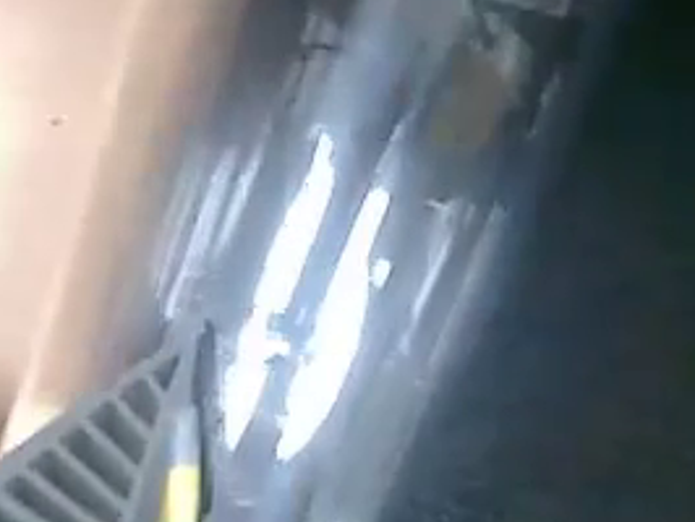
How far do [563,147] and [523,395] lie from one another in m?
0.039

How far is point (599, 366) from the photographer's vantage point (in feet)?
0.580

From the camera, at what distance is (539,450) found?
0.183 meters

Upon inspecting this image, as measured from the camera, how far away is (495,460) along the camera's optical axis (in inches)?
7.24

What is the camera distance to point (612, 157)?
0.165 metres

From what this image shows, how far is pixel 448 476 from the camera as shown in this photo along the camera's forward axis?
0.609 feet

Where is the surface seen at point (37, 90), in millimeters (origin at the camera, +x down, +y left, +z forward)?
(-24, 43, 166)

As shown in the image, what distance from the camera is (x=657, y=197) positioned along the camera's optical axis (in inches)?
6.55

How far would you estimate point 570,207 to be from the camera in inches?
6.60

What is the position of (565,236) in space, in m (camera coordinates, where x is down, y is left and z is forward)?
(-0.004, -0.031, 0.169)

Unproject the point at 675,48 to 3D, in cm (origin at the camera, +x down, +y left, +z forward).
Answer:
(-2.9, -4.4, 15.9)

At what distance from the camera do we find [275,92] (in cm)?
14.3

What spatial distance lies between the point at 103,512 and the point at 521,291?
8.5 cm

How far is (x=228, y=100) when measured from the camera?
14.6 cm
